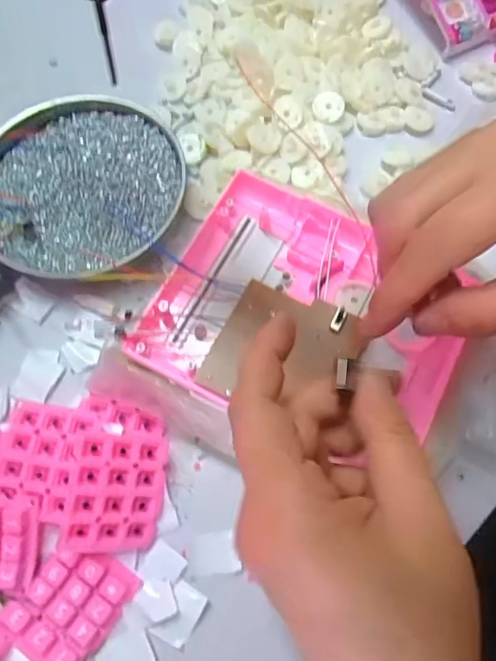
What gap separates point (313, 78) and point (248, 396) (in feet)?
0.957

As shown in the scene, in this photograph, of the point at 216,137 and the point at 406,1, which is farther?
the point at 406,1

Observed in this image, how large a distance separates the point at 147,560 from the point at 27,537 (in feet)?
0.206

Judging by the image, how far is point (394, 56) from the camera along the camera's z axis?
380mm

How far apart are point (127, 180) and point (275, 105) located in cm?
12.1

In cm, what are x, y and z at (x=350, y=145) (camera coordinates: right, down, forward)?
(7.5, -13.5, 36.4)

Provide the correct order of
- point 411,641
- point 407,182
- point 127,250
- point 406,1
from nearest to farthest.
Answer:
point 411,641, point 407,182, point 127,250, point 406,1

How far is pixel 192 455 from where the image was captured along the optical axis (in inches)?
11.57

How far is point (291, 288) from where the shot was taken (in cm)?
29.9

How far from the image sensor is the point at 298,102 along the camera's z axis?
0.363 m

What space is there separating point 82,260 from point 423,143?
0.253 metres

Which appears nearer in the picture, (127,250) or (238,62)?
(127,250)

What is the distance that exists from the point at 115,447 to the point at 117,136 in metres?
0.210

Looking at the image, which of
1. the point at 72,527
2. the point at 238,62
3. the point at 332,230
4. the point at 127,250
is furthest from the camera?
the point at 238,62

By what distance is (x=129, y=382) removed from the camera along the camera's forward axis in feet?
0.941

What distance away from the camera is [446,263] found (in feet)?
0.583

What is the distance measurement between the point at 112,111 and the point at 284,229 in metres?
0.157

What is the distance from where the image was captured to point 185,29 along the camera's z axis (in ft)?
1.280

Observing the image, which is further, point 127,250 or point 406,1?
point 406,1

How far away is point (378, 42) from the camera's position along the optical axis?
37.8cm

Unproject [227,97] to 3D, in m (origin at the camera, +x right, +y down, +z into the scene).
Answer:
(-0.015, -0.174, 0.374)

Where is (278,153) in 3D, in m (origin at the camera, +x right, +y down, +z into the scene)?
(0.022, -0.125, 0.353)

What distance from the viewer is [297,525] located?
15.2 centimetres
